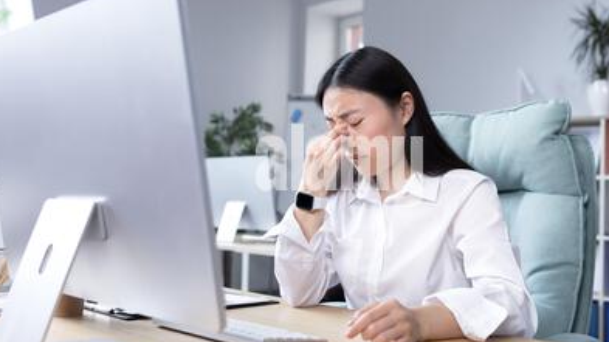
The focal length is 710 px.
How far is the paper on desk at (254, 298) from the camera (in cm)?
134.7
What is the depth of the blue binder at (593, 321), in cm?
334.0
